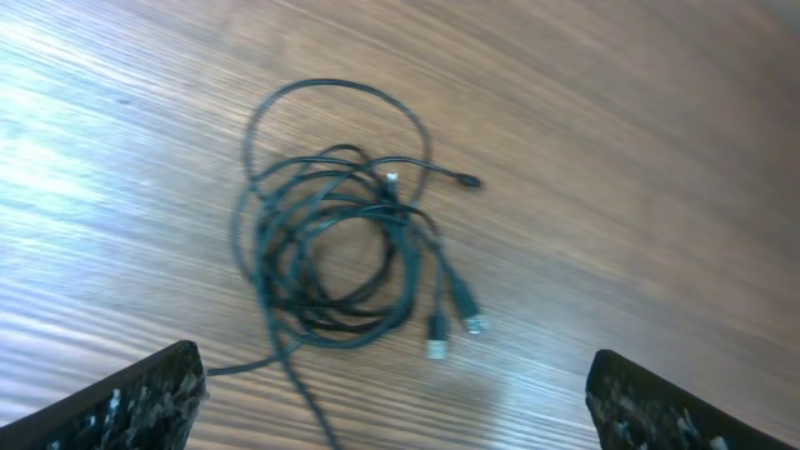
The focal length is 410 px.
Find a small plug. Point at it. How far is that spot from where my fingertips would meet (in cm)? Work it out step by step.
Where the fingertips would meet: at (396, 369), depth ≈ 9.5 cm
Small plug: at (438, 323), depth ≈ 28.3 cm
Ahead = object depth - fingertip depth = 28.3 - 9.5 = 18.8 cm
Right of the fingertips ≈ 2.7 cm
Down from the fingertips ≈ 3.4 cm
Distance = sqrt(ahead^2 + right^2 + down^2) = sqrt(18.8^2 + 2.7^2 + 3.4^2) = 19.3 cm
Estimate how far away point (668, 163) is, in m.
0.39
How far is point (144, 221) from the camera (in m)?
0.23
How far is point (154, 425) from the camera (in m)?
0.08
